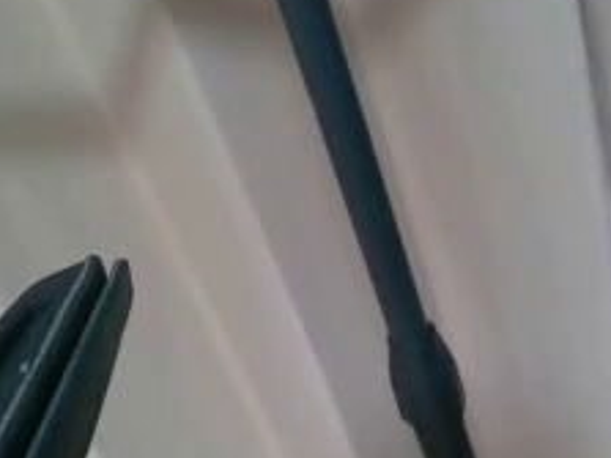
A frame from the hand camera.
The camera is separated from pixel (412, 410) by 606mm.
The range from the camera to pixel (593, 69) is 569mm.
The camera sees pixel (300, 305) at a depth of 620mm.
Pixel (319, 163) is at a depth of 568mm.
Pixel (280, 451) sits 669mm from the camera.
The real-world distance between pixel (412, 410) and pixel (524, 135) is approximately 200mm.
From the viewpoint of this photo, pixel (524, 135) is 590mm away.
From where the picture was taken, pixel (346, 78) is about 498mm away.
